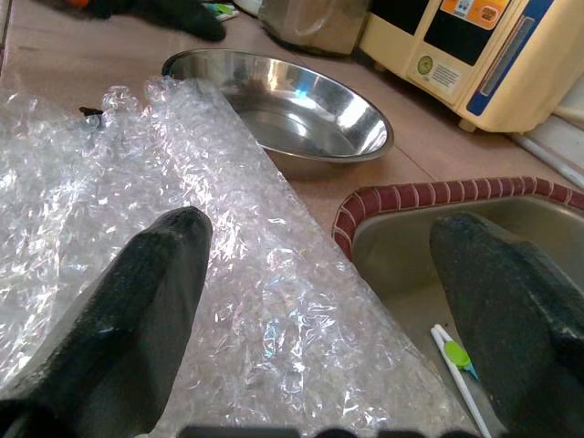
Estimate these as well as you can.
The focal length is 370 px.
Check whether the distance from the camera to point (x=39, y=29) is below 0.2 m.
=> No.
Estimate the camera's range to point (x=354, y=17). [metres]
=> About 0.439 m.
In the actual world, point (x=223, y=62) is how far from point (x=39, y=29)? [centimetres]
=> About 16.5 cm.
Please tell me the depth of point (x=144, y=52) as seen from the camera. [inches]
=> About 12.8 in.
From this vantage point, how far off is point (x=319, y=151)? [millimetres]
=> About 274 mm.
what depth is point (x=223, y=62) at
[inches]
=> About 11.3 in.
